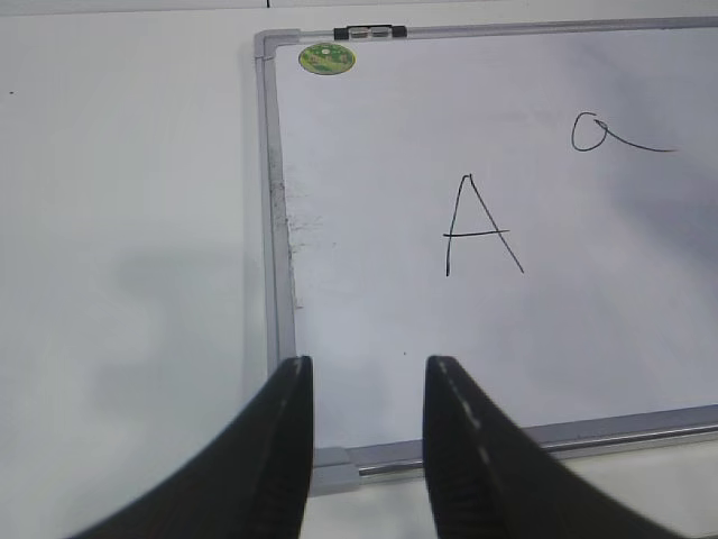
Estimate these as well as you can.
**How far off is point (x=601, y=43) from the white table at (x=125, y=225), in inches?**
Taking depth into account, the white table at (x=125, y=225) and point (x=601, y=43) are 19.8 inches apart.

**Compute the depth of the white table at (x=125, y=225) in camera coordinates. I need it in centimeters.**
From where the picture was taken, the white table at (x=125, y=225) is about 41.4 centimeters away.

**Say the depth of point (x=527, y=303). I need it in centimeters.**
From where the picture was taken, point (x=527, y=303) is about 37.4 centimeters away.

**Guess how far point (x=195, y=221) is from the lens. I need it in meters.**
From the lens, point (x=195, y=221) is about 0.418 meters away.

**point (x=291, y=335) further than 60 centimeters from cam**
No.

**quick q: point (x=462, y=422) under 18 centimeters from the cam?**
Yes.

